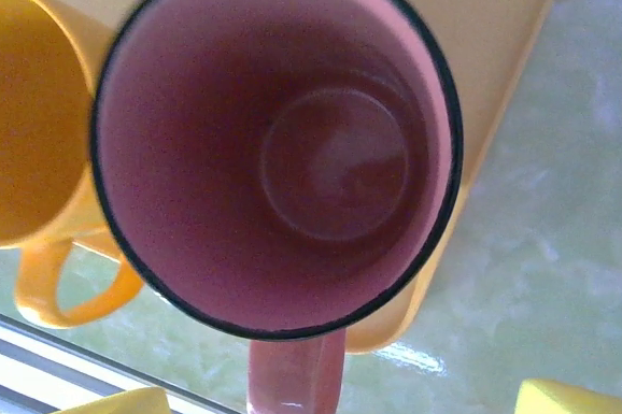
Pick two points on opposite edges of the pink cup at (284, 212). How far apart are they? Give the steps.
True span ≈ 8.1 cm
Edge pixels: (104, 212), (451, 212)
Span in the image = 451 − 104 = 347 px
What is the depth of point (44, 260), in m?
0.144
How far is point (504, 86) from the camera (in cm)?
18.7
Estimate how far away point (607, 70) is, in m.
0.188
